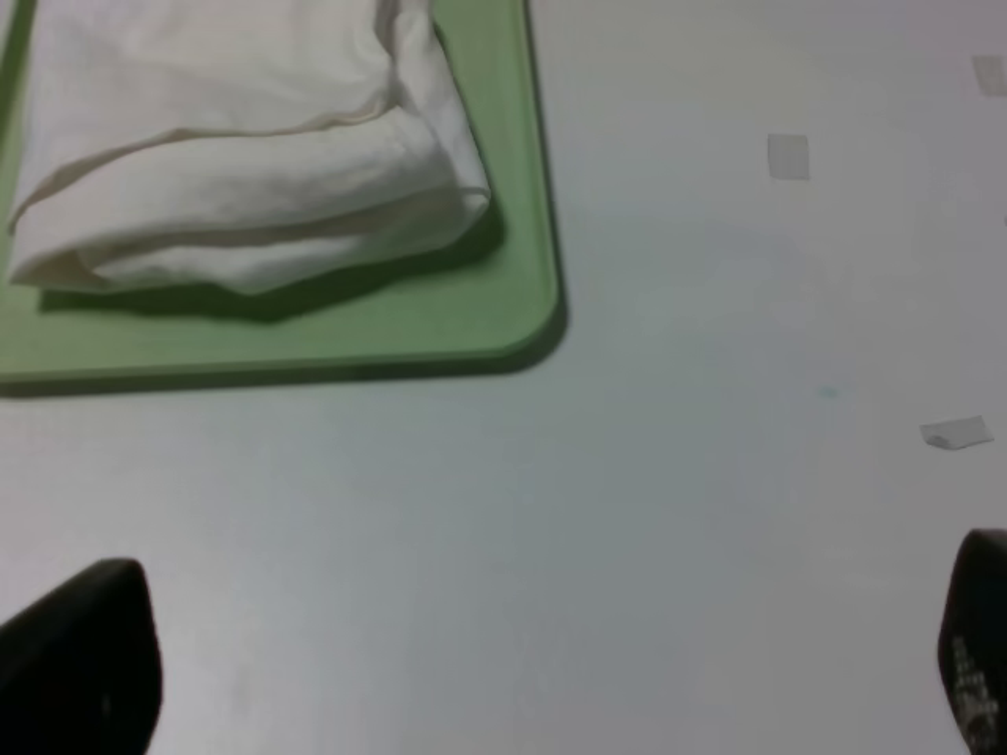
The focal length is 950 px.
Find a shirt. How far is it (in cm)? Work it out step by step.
Location: (236, 142)
Opposite edges: (22, 146), (474, 146)
Apparent size = 474 − 22 = 452 px
Actual size ≈ 18.6 cm
Depth = focal length × actual size / apparent size = 950 × 18.6 / 452 = 39.1 cm
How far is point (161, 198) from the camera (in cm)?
37.3
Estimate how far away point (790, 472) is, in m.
0.36
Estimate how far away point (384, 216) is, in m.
0.39
